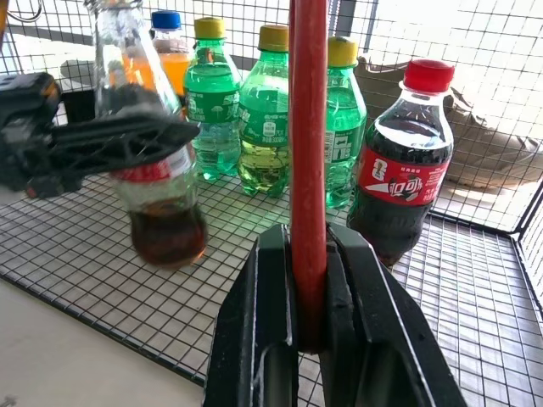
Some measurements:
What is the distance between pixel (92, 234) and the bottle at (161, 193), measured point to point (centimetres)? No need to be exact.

Approximately 12 cm.

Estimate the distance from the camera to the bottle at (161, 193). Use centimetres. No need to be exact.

The camera is 21 cm from the bottle at (161, 193).

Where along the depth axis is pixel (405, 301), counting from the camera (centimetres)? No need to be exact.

Approximately 6 cm.

